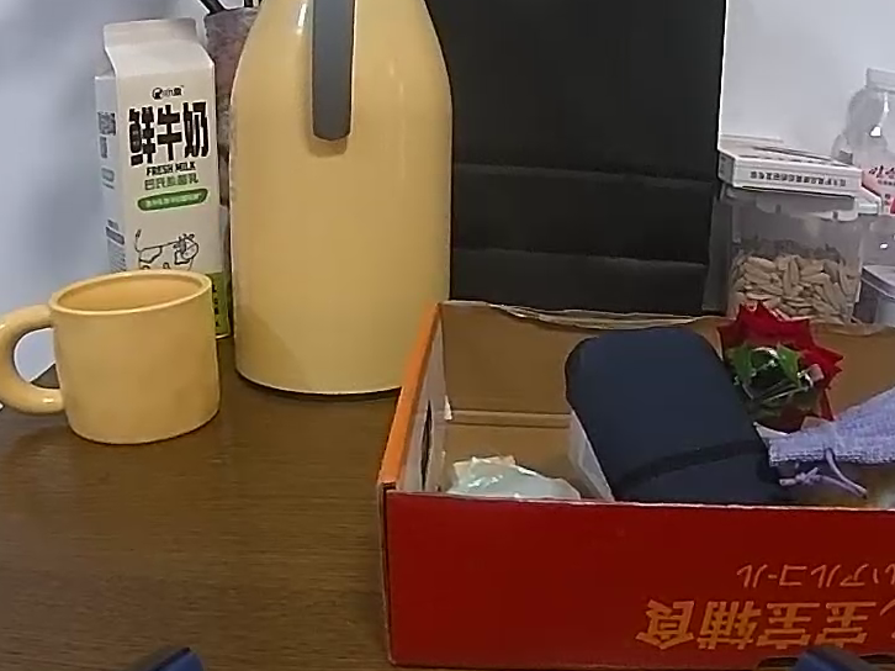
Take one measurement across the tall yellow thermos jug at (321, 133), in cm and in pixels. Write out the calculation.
True span: about 12.7 cm
Opposite edges: (235, 133), (450, 135)
Apparent span = sqrt((450 - 235)^2 + (135 - 133)^2) = 215 px
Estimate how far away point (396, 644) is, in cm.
31.0
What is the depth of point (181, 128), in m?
0.577
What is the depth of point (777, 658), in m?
0.312
